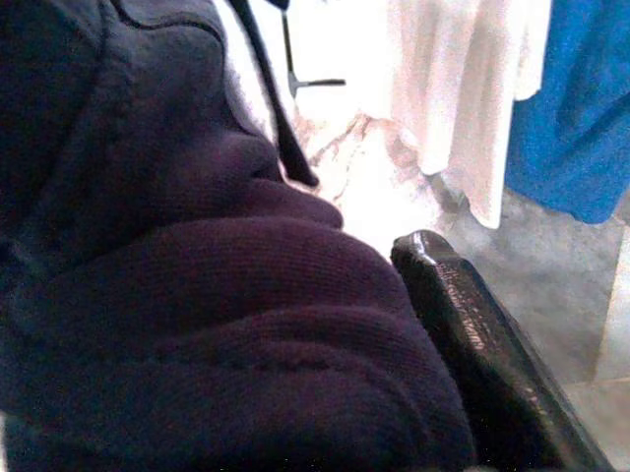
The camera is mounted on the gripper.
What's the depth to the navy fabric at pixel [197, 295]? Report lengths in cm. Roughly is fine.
6 cm
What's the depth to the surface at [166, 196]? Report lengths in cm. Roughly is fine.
6 cm
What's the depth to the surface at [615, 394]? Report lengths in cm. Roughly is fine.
67 cm
